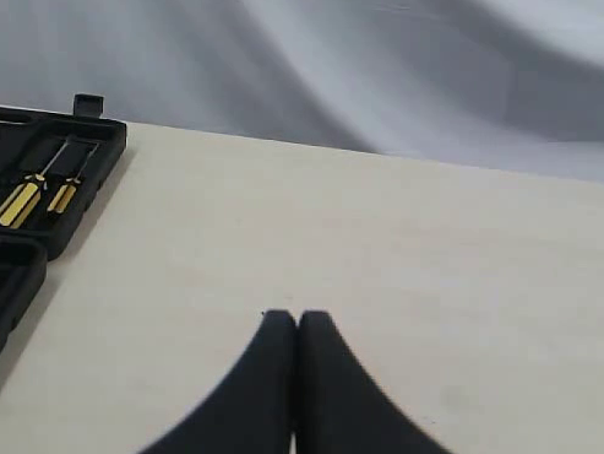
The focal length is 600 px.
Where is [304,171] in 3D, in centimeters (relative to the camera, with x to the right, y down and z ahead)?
(0.3, -5.8, 62.9)

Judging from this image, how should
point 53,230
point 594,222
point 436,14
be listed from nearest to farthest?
1. point 53,230
2. point 594,222
3. point 436,14

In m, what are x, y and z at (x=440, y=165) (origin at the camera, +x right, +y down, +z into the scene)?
(0.155, -0.070, 0.681)

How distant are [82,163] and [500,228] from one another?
392 mm

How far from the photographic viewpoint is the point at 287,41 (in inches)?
39.36

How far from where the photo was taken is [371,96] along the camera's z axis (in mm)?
1041

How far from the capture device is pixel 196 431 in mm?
73

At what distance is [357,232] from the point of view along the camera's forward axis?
0.538 meters

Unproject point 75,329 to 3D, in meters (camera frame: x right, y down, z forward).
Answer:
(-0.147, 0.066, 0.392)

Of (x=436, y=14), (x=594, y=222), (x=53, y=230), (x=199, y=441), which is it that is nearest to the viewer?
(x=199, y=441)

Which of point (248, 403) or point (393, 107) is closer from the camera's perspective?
point (248, 403)

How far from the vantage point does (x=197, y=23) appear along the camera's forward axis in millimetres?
994

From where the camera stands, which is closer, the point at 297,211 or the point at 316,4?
the point at 297,211

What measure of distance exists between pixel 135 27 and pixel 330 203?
2.009 feet

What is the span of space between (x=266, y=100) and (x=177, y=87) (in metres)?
0.162

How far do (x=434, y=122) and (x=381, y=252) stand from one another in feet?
1.974

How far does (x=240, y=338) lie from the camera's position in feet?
1.328

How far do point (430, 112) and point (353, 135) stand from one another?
5.45 inches

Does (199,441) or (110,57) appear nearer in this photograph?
(199,441)

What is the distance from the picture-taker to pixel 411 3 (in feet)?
3.124

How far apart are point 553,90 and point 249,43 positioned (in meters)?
0.510

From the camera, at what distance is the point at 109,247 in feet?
1.549

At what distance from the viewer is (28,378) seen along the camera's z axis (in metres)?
0.354
